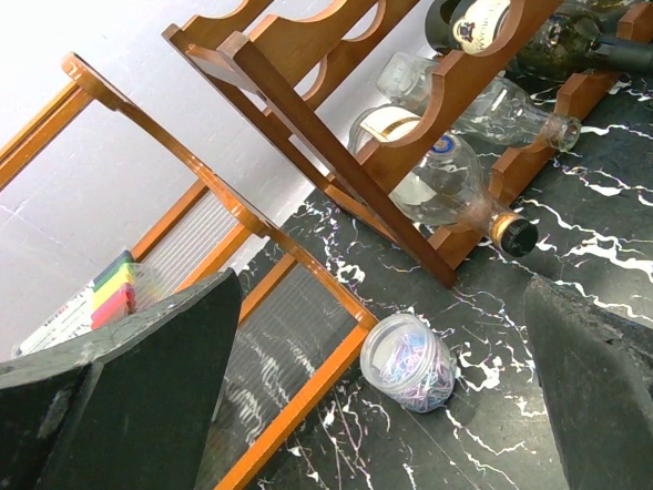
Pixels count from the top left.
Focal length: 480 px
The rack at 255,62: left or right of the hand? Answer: left
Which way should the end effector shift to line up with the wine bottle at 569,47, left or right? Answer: right
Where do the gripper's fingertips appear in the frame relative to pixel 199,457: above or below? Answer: above
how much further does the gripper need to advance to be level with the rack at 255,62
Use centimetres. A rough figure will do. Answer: 16
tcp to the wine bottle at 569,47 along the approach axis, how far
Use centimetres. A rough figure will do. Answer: 34
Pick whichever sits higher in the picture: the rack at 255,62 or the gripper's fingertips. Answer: the rack at 255,62
